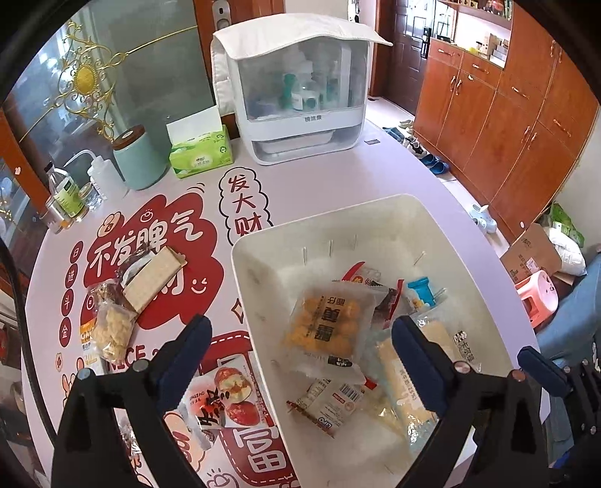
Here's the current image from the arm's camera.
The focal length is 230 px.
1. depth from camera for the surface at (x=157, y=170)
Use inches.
about 17.4 in
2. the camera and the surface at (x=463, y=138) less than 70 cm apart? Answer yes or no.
no
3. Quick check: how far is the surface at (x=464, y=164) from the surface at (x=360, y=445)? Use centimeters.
about 192.8 cm
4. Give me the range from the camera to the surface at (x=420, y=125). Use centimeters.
about 162.3 cm
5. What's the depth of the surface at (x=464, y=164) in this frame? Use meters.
about 1.365 m
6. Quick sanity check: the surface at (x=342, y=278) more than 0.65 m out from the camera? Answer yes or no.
no
